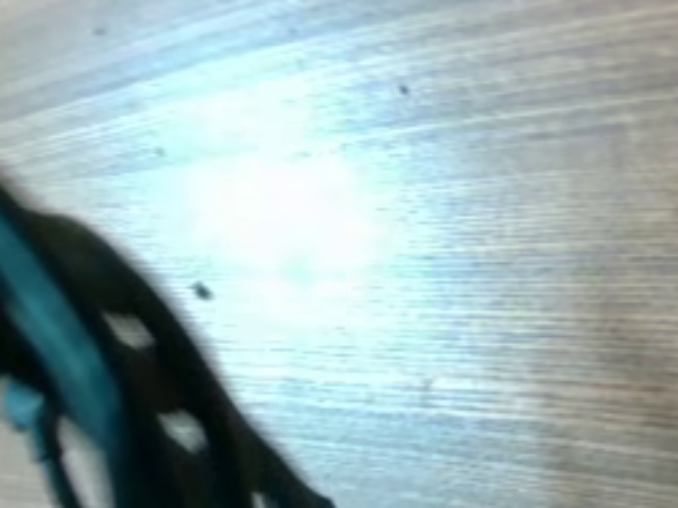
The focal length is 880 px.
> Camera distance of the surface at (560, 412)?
Looks like 306 millimetres.
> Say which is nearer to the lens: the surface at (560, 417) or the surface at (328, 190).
I'd say the surface at (560, 417).
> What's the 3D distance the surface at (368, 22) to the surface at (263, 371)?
147 millimetres
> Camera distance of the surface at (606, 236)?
Maybe 303 millimetres.
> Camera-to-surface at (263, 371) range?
368 millimetres from the camera.
